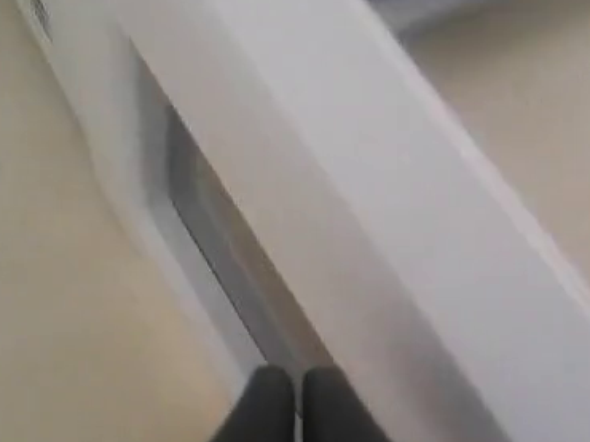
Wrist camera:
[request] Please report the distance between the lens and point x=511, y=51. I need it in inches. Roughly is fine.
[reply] 19 in
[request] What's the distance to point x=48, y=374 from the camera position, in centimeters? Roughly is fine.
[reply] 37 cm
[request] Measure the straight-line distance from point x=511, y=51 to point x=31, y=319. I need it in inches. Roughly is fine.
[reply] 12 in
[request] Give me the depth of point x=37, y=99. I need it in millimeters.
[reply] 433 mm
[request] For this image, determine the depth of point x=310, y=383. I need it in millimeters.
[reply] 109 mm
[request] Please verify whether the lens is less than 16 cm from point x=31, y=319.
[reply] no
